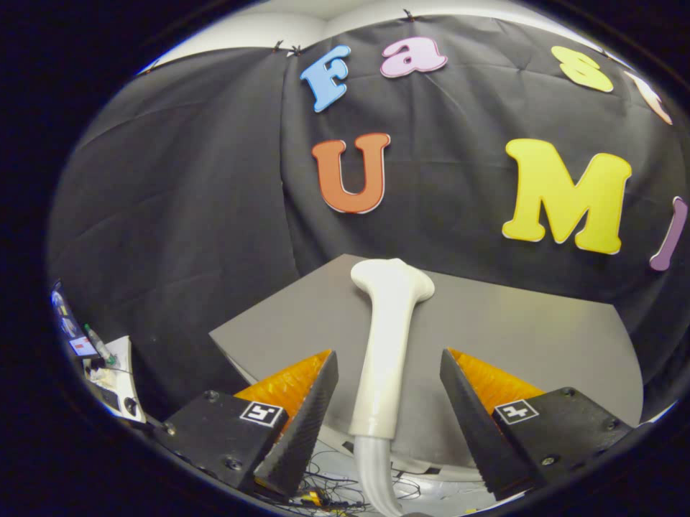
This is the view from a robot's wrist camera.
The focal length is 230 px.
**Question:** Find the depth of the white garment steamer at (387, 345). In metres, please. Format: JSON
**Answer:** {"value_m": 0.19}

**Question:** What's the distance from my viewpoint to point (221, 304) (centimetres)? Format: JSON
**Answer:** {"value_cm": 78}

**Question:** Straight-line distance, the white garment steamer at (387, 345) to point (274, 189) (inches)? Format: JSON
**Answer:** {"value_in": 34}

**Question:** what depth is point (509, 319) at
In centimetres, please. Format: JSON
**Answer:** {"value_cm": 24}

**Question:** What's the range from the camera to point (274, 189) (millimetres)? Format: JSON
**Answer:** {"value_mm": 882}

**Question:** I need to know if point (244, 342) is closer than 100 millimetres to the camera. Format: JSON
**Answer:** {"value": false}

